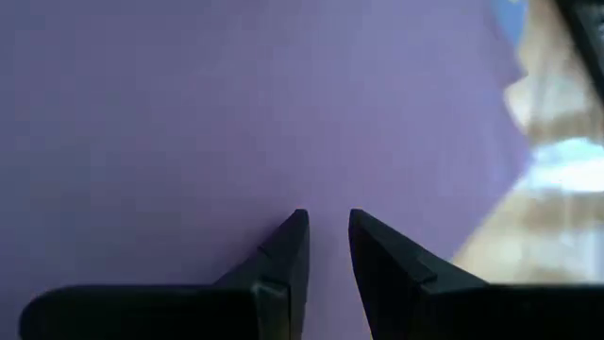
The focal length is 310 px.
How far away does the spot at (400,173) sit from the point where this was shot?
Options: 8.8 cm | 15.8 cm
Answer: 15.8 cm
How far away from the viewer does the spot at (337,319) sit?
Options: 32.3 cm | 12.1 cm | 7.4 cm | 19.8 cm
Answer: 12.1 cm
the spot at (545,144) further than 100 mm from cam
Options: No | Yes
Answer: Yes
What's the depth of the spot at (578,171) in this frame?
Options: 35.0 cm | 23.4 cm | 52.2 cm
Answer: 35.0 cm
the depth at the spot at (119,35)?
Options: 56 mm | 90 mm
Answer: 90 mm
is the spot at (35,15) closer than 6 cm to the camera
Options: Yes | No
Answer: No
